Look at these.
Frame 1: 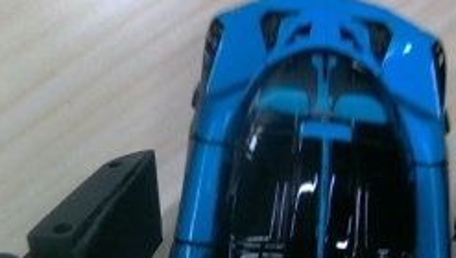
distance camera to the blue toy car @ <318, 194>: 0.070 m
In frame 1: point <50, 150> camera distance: 0.129 m
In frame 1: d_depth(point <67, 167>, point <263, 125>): 0.044 m
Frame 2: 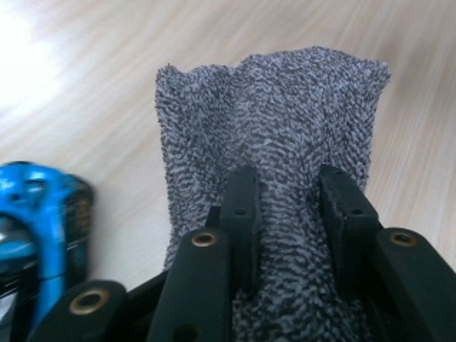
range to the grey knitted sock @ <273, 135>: 0.089 m
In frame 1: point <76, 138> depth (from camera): 0.130 m
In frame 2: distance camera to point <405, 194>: 0.188 m
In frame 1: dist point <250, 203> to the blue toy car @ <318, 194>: 0.013 m
